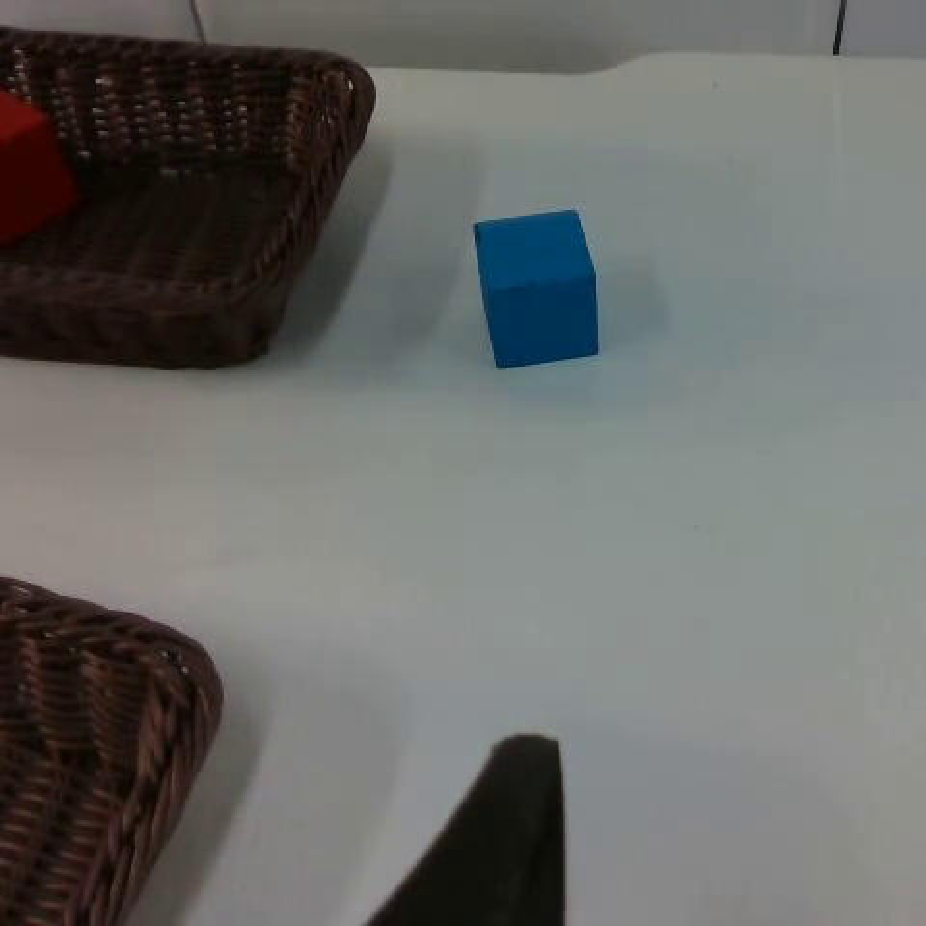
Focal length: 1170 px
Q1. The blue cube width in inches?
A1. 2.0 inches

